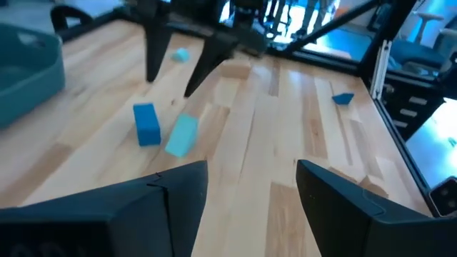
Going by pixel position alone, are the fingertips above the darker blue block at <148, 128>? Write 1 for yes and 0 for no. 0.
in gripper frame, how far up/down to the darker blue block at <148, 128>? 4.9 centimetres down.
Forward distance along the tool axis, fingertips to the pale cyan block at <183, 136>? 21.0 centimetres.
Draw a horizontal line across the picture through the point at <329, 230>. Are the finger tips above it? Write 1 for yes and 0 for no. 1.
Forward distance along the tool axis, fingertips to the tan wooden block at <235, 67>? 43.7 centimetres.
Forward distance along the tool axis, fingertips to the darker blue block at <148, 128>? 20.1 centimetres.
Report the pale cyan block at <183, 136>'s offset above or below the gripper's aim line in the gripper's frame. 6.5 centimetres down.
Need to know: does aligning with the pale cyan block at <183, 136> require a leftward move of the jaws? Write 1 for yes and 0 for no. 1
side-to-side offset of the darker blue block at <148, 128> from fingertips 12.3 centimetres left.
